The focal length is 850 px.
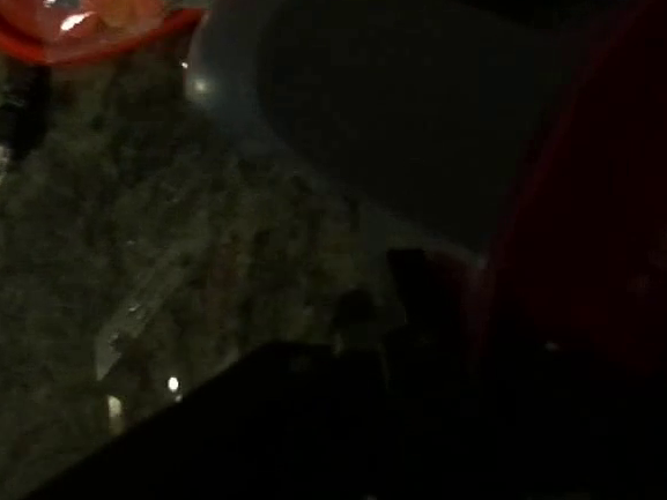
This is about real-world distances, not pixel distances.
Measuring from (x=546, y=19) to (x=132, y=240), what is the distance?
0.244m

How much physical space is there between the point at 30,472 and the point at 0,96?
203 mm

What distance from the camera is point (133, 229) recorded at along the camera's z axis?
425 mm

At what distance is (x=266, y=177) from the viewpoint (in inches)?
17.23

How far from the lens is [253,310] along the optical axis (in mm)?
461

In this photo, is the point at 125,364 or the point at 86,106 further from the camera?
the point at 125,364

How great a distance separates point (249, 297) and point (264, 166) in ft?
0.239

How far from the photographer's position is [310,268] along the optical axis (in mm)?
463

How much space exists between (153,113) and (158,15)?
57 millimetres

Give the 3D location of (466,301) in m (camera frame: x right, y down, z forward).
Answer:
(0.023, 0.009, 0.153)

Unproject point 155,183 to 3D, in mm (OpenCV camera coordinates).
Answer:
(-90, -34, 421)

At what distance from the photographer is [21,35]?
364 mm

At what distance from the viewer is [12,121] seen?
0.370 meters

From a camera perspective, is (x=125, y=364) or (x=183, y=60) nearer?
(x=183, y=60)

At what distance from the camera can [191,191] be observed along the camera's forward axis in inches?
16.84

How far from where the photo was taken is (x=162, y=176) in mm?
420

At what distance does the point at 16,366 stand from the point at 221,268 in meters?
0.116

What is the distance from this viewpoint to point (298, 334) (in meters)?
0.475

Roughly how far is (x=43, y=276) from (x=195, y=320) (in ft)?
0.272

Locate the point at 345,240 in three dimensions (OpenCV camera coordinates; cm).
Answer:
(0.6, -0.5, 46.4)
